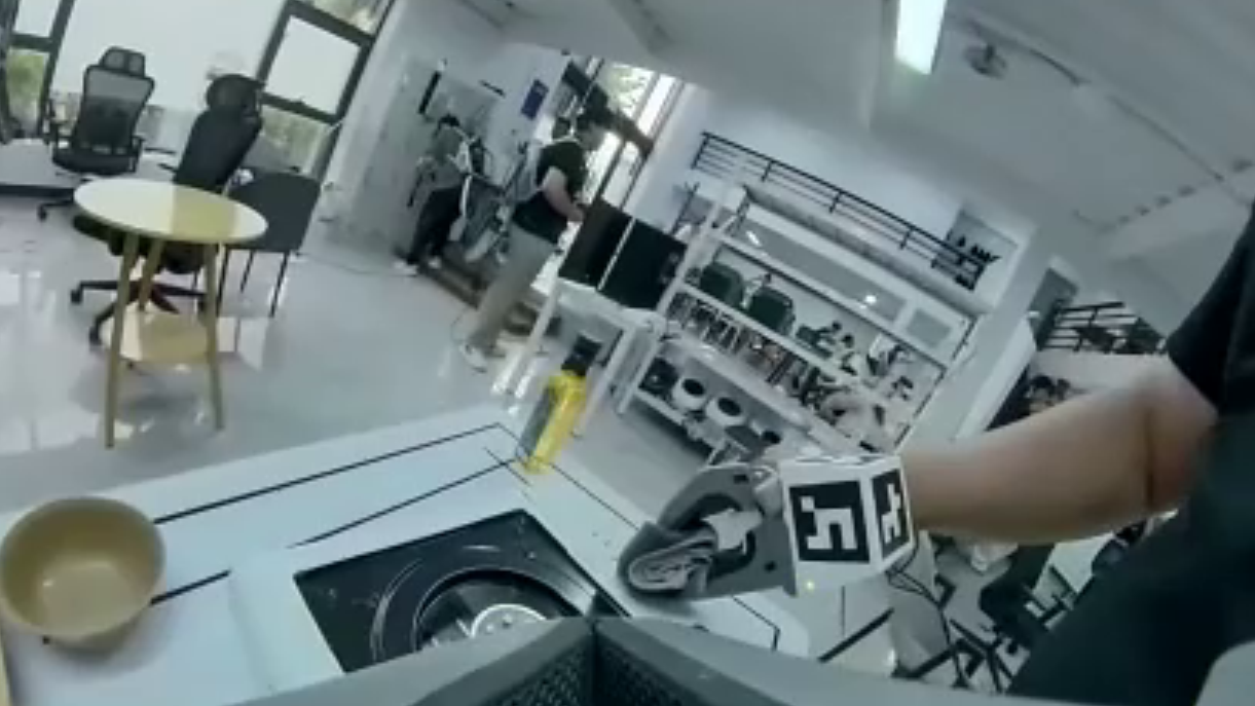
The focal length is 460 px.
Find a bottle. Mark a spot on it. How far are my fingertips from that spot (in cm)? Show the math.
Where the fingertips would meet: pixel (621, 609), depth: about 11.0 cm
Bottle: pixel (547, 426), depth: about 62.9 cm
Ahead = object depth - fingertip depth = 62.9 - 11.0 = 51.9 cm
Right of the fingertips: about -6.6 cm
Down from the fingertips: about -1.0 cm
Total distance = sqrt(ahead^2 + right^2 + down^2) = sqrt(51.9^2 + (-6.6)^2 + (-1.0)^2) = 52.3 cm
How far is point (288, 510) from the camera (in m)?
0.387
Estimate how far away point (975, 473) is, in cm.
29.5
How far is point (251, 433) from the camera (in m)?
1.545
